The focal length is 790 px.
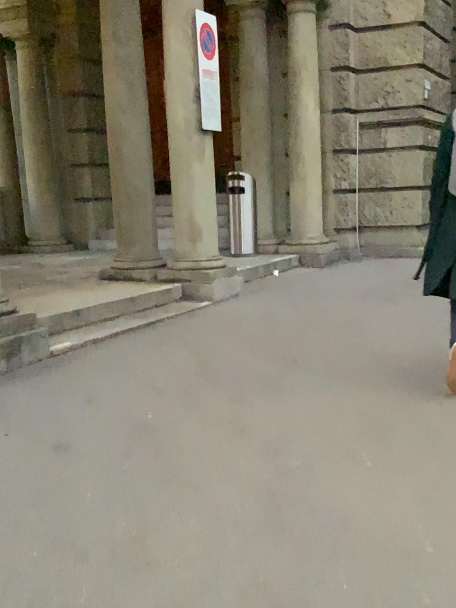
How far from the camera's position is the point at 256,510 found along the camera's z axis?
9.21 feet

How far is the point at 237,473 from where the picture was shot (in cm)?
316

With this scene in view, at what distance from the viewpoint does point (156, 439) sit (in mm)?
3586

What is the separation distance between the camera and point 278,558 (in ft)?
8.01

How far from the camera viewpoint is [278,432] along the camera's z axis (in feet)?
11.9

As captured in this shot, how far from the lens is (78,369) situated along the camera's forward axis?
4877 mm

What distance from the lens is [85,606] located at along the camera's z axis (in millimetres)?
2201

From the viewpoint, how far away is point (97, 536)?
2.65 m
